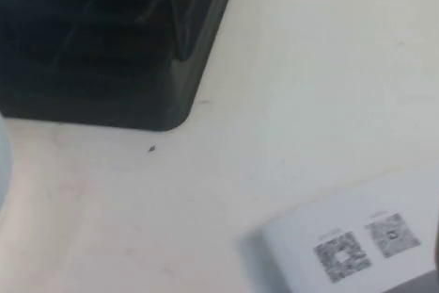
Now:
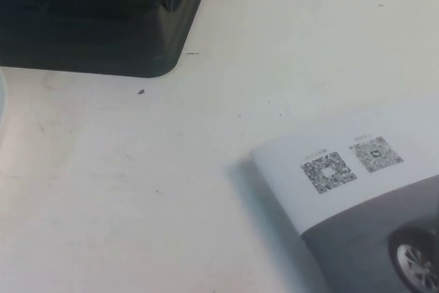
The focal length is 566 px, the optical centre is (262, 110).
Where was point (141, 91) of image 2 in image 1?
[152, 148]
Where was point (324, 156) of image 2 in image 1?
[338, 237]
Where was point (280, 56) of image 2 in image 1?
[294, 104]
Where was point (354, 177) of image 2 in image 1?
[369, 263]
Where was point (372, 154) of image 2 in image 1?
[388, 235]
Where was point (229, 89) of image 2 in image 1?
[242, 145]
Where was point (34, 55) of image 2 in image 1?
[43, 107]
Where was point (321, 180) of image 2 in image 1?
[334, 266]
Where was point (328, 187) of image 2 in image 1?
[342, 276]
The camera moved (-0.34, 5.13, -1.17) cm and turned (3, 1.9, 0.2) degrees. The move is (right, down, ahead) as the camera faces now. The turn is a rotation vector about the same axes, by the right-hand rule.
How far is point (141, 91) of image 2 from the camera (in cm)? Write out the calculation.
Same point in image 1: (152, 148)
Lens distortion: small
With the camera's turn undone = (152, 148) rotated by (-3, -1.9, -0.2) degrees = (132, 179)
Disparity in y = 179 − 91 = 88 px
Pixels from centre = 179 − 110 = 69 px
Depth = (focal length × move down − pixels from centre × move ahead) / disparity = (566 × 5.13 − 69 × (-1.17)) / 88 = (2903.58 − (-80.73)) / 88 = 2984.31 / 88 = 33.9 cm
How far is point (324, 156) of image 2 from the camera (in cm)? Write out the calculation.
Same point in image 1: (338, 237)
Lens distortion: small
With the camera's turn undone = (338, 237) rotated by (-3, -1.9, -0.2) degrees = (320, 268)
Disparity in y = 268 − 156 = 112 px
Pixels from centre = 268 − 110 = 158 px
Depth = (focal length × move down − pixels from centre × move ahead) / disparity = (566 × 5.13 − 158 × (-1.17)) / 112 = (2903.58 − (-184.86)) / 112 = 3088.44 / 112 = 27.6 cm
